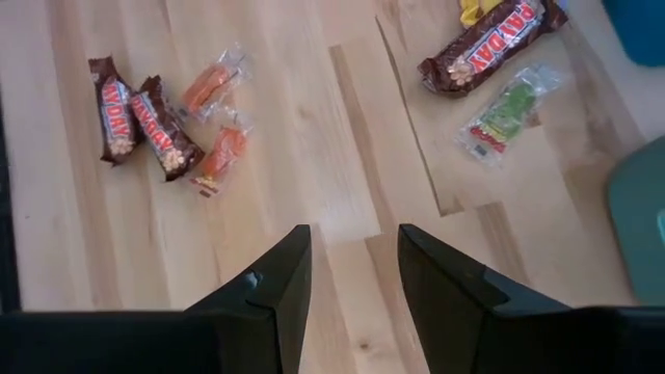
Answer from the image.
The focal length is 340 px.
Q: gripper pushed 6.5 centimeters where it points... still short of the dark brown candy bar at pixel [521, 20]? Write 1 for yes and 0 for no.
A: 1
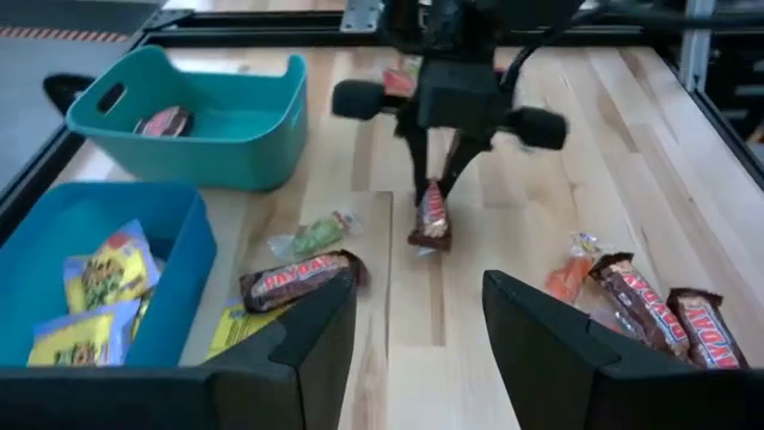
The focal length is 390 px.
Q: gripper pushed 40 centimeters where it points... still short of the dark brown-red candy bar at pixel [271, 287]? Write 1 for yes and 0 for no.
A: 0
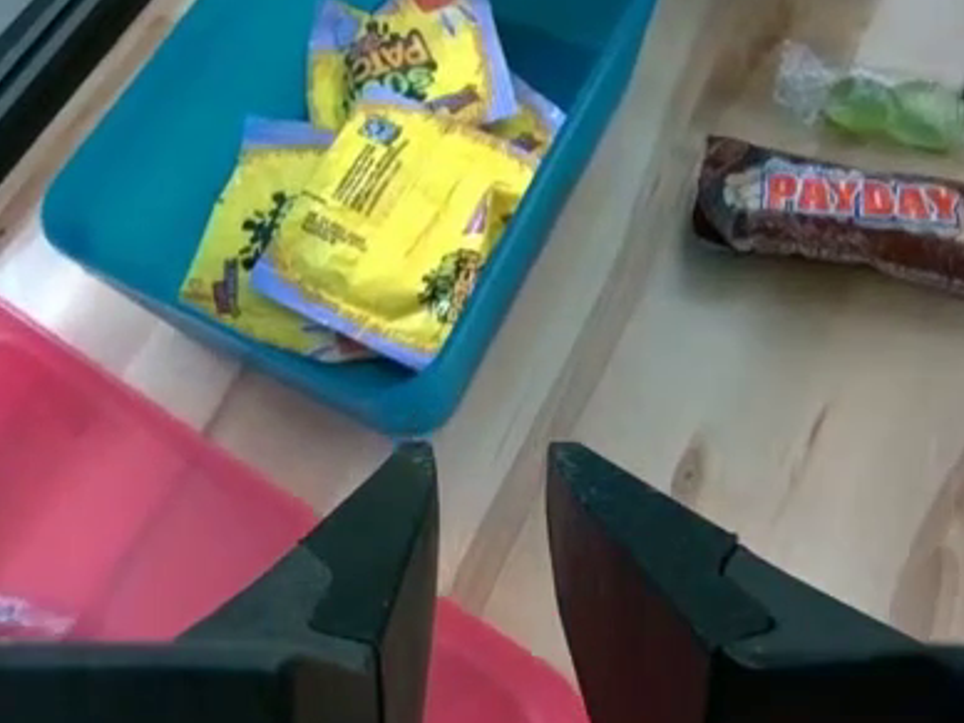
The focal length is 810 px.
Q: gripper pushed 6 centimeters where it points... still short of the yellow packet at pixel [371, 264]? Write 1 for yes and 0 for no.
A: 1
